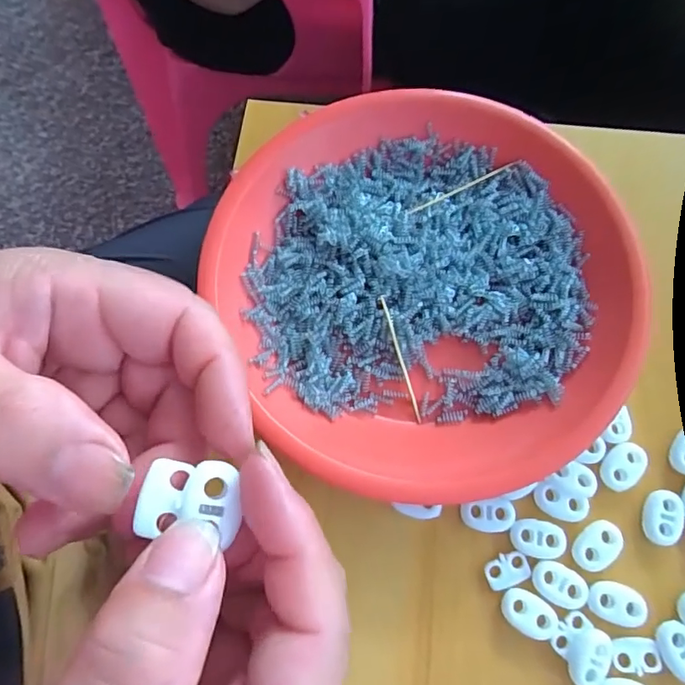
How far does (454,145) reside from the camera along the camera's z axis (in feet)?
0.87

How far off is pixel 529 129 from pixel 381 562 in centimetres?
21.3

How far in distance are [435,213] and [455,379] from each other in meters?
0.08

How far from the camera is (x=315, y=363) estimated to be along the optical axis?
23.6 centimetres

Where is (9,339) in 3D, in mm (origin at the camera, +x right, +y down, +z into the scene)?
(-84, -1, 129)

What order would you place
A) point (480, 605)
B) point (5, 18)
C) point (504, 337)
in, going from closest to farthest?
point (480, 605)
point (504, 337)
point (5, 18)

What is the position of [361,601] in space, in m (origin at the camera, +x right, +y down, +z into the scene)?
(0.008, 0.108, 0.217)

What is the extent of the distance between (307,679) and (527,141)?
246mm

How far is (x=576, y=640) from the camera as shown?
20.9cm

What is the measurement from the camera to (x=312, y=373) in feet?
0.76

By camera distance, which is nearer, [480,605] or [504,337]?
[480,605]

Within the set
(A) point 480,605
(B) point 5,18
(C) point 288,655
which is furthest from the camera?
(B) point 5,18

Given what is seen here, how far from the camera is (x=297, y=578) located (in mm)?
111

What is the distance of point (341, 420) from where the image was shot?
0.764 feet

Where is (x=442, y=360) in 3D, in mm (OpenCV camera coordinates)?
(47, 8, 245)

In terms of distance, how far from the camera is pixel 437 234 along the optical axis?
0.832ft

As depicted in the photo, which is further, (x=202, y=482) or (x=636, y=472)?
(x=636, y=472)

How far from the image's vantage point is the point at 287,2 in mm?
475

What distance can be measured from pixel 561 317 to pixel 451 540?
0.11 metres

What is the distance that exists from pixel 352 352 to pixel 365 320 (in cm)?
1.6

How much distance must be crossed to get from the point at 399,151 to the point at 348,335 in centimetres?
10.0

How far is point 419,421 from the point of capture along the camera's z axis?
239 mm

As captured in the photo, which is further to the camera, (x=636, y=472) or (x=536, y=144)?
(x=536, y=144)
